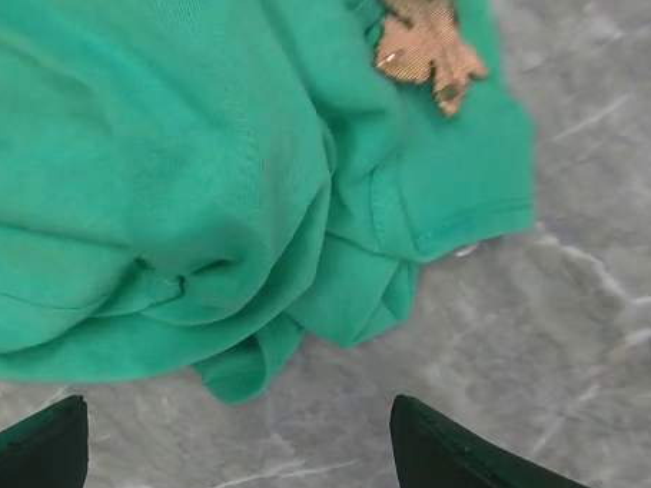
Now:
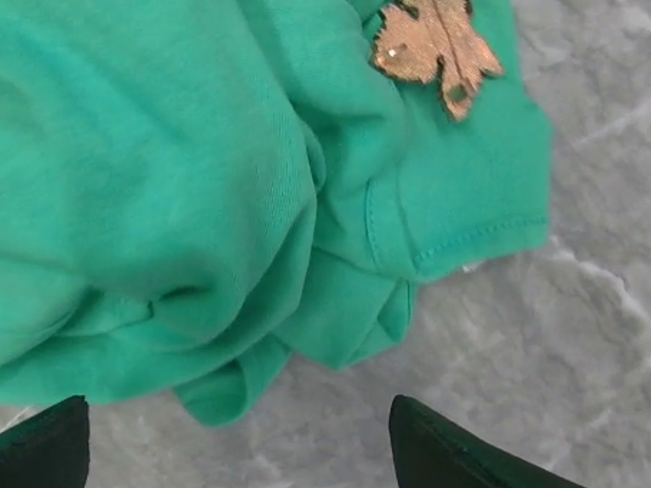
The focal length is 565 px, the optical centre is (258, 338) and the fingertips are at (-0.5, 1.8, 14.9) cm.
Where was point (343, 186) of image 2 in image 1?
[350, 174]
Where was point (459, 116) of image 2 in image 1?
[451, 112]
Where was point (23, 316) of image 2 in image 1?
[71, 292]
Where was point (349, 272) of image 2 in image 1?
[356, 254]
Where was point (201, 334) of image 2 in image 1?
[230, 303]
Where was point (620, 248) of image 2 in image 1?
[599, 232]
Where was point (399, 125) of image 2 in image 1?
[399, 120]
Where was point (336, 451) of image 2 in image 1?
[345, 428]
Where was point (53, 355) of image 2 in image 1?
[89, 334]
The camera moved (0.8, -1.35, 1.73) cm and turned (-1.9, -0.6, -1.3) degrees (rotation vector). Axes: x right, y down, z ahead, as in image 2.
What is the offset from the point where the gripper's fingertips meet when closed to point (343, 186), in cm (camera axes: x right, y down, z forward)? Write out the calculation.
In image 1: (350, 174)
Lens distortion: small
Without the rotation = (350, 174) rotated by (1.9, 0.6, 1.3) degrees = (361, 155)
Shift in y = 155 − 186 = -31 px
Pixels from centre = 155 − 338 = -183 px
Depth = (focal length × move down − pixels from centre × move ahead) / shift = (565 × (-1.35) − (-183) × 1.73) / (-31) = (-762.75 − (-316.59)) / (-31) = -446.16 / (-31) = 14.4 cm
Right of the camera = (x − centre x) × depth / focal length = (343 − 258) × 14.4 / 565 = 2.2 cm
Down from the camera = (y − centre y) × depth / focal length = (186 − 338) × 14.4 / 565 = -3.9 cm
Offset = (right, down, depth) − fingertips = (2.2, -3.9, 14.4) − (-0.5, 1.8, 14.9) = (2.7, -5.7, -0.5) cm
If I closed now, would that point be between the fingertips? no
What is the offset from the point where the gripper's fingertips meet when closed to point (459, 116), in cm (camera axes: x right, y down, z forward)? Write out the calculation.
In image 1: (451, 112)
Lens distortion: small
Without the rotation = (451, 112) rotated by (1.9, 0.6, 1.3) degrees = (466, 94)
Shift in y = 94 − 116 = -22 px
Pixels from centre = 94 − 338 = -244 px
Depth = (focal length × move down − pixels from centre × move ahead) / shift = (565 × (-1.35) − (-244) × 1.73) / (-22) = (-762.75 − (-422.12)) / (-22) = -340.63 / (-22) = 15.5 cm
Right of the camera = (x − centre x) × depth / focal length = (459 − 258) × 15.5 / 565 = 5.5 cm
Down from the camera = (y − centre y) × depth / focal length = (116 − 338) × 15.5 / 565 = -6.1 cm
Offset = (right, down, depth) − fingertips = (5.5, -6.1, 15.5) − (-0.5, 1.8, 14.9) = (6.0, -7.9, 0.6) cm
If I closed now, would that point be between the fingertips? no
